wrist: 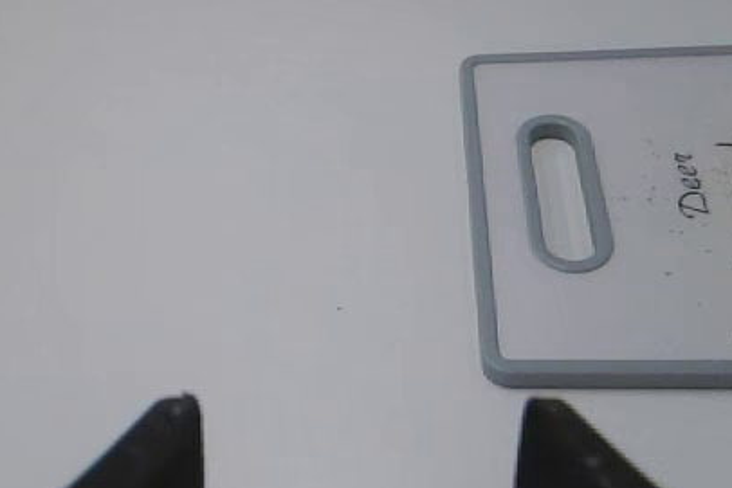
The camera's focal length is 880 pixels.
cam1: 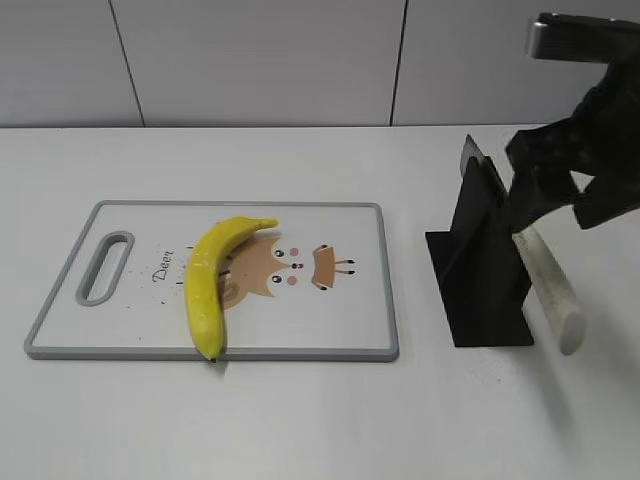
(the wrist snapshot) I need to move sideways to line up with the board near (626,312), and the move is 13 cm right.
